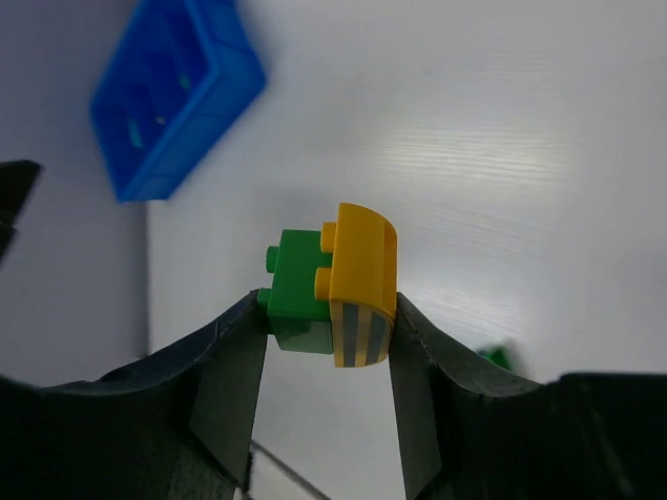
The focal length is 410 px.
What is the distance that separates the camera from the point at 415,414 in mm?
87

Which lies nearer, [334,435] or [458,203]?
[458,203]

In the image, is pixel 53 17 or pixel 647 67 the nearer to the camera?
pixel 647 67

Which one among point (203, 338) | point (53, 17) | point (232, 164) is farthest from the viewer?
point (53, 17)

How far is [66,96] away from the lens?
704 millimetres

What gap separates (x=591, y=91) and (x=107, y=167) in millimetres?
711

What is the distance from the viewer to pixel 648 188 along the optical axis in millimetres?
296

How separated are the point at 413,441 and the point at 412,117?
37.5 centimetres

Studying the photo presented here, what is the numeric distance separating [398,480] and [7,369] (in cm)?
69.4

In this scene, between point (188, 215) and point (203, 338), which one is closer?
point (203, 338)

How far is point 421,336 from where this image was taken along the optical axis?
9.9 centimetres

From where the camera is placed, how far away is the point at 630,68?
29.4 cm

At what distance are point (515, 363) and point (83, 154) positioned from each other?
0.77 m

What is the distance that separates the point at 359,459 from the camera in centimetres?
52.1

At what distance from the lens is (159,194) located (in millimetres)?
730

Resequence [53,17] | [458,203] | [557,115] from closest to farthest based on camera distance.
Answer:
[557,115], [458,203], [53,17]

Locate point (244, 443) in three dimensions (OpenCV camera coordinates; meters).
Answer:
(-0.024, 0.053, 0.112)

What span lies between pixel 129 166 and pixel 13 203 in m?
0.41

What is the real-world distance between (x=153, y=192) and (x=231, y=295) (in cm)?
23.2

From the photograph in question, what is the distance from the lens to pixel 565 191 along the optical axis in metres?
0.33

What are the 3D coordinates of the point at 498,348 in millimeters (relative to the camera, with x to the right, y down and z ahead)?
(156, 93, 385)

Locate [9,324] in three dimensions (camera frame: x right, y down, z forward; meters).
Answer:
(-0.558, 0.128, 0.716)

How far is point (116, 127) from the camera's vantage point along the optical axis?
2.414 ft
